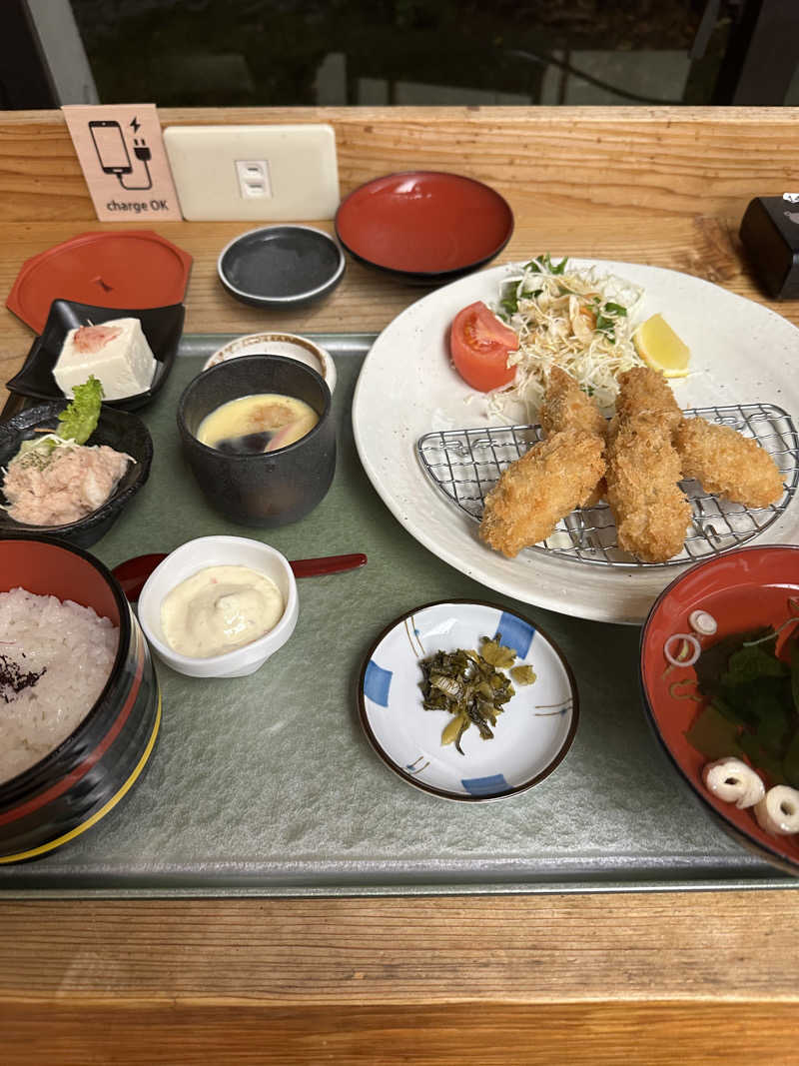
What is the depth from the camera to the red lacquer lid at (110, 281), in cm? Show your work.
Opposite edges: (6, 298), (191, 259)
True size parallel to the image plane ~ 12.6 cm
Size in the image = sqrt((191 - 6)**2 + (298 - 259)**2) = 189 px
Focal length ~ 790 px
Distance from the camera = focal length * true size / size in the image = 790 * 12.6 / 189 = 52.7 cm
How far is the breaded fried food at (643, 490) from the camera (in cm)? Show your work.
Opposite edges: (629, 417), (661, 563)
True size parallel to the image plane ~ 6.9 cm
Size in the image = sqrt((661 - 629)**2 + (563 - 417)**2) = 149 px
Distance from the camera = focal length * true size / size in the image = 790 * 6.9 / 149 = 36.6 cm
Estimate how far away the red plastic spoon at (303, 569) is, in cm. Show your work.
Opposite edges: (120, 587), (363, 553)
True size parallel to the image plane ~ 11.6 cm
Size in the image = sqrt((363 - 120)**2 + (587 - 553)**2) = 245 px
Distance from the camera = focal length * true size / size in the image = 790 * 11.6 / 245 = 37.4 cm
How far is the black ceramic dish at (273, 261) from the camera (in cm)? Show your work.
Opposite edges: (216, 266), (345, 266)
True size parallel to the image plane ~ 8.5 cm
Size in the image = 345 - 216 = 129 px
Distance from the camera = focal length * true size / size in the image = 790 * 8.5 / 129 = 52.1 cm
